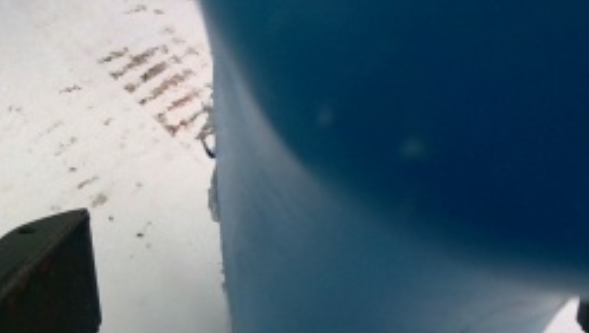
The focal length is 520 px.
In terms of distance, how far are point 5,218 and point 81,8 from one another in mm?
126

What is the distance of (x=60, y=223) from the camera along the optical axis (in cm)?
8.5

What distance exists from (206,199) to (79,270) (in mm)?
107

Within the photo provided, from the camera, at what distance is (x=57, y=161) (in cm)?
20.0

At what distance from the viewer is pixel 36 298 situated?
7.2cm

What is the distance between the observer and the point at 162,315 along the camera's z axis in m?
0.163

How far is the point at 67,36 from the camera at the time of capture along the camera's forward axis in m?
0.248

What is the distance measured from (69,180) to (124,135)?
0.094 ft

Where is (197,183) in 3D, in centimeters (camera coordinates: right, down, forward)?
(-3.7, 0.7, 19.7)

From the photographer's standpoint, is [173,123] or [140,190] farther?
[173,123]

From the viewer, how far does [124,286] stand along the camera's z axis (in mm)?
169

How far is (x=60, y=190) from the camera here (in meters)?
0.192

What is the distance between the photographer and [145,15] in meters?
0.261

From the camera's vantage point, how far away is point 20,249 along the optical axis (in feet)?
0.252

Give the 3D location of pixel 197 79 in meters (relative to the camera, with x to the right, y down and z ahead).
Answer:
(-0.043, -0.039, 0.233)

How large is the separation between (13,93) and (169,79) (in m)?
0.067

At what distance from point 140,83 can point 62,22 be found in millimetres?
62

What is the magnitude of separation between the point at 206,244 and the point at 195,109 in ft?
0.220

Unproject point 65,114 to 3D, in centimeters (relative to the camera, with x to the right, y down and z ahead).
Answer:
(-9.6, -2.2, 21.6)
